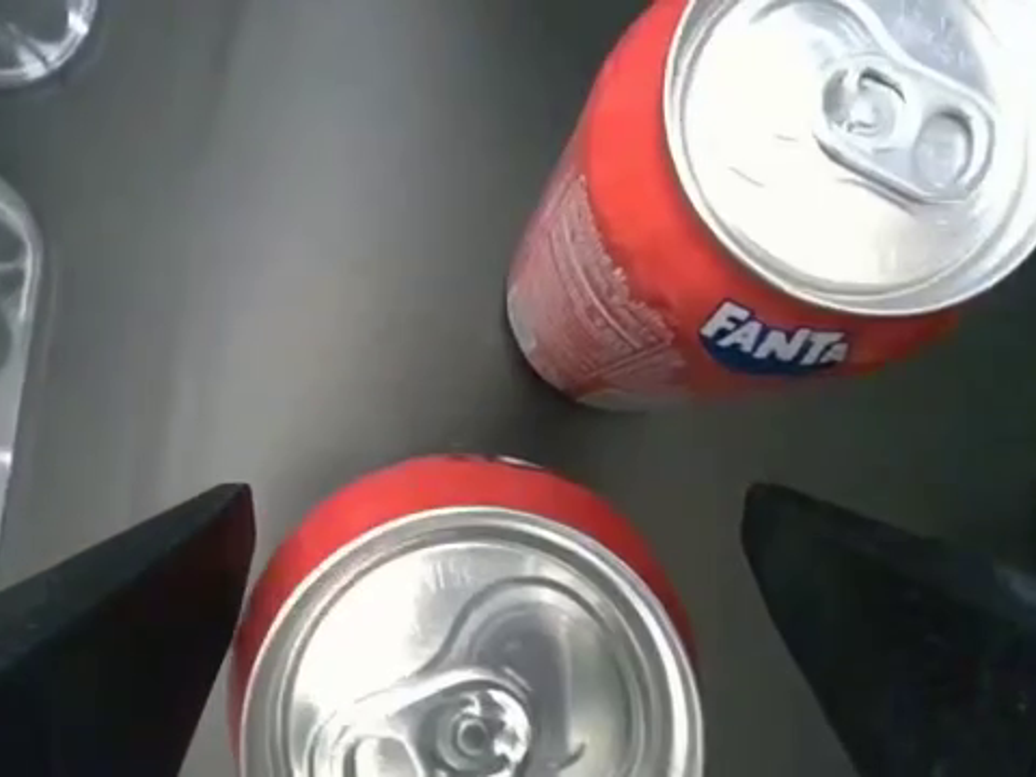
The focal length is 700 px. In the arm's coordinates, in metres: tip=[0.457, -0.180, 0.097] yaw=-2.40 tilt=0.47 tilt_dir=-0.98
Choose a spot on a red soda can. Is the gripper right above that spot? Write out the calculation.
Red soda can: at (462, 644)
Going straight down, the gripper lands at: (510, 518)
Offset right in the picture ≈ -0.010 m
Offset up in the picture ≈ -0.012 m
Picture right, in the arm's axes = (cos(yaw), sin(yaw)) = (cos(-2.40), sin(-2.40)) = (-0.737, -0.675)
Picture up, in the arm's axes = (-sin(yaw), cos(yaw)) = (0.675, -0.737)
Move = offset right × picture right + offset up × picture up = -0.010 × (-0.737, -0.675) + (-0.012) × (0.675, -0.737) = (-0.001, 0.016) m
New position = tip + move = (0.457, -0.180) + (-0.001, 0.016) = (0.456, -0.164) m
Length of the move = √((-0.001)² + 0.016²) = 0.016 m
Lined up (within 0.02 m)? 0.016 < 0.02, so yes
